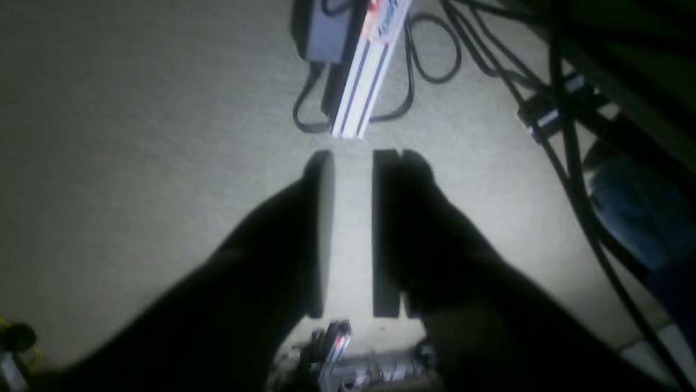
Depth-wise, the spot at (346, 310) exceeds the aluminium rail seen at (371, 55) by 67 cm.
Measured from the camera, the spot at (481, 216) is 96 cm away.
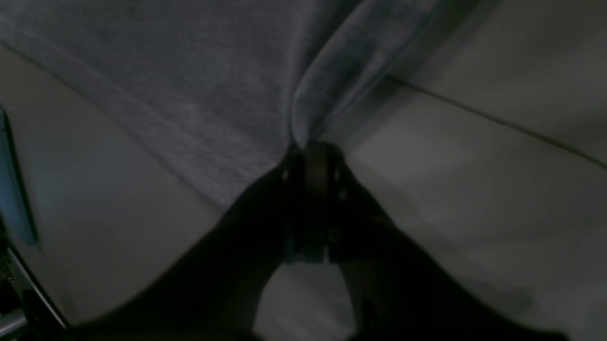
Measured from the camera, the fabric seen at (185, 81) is 15 cm away.
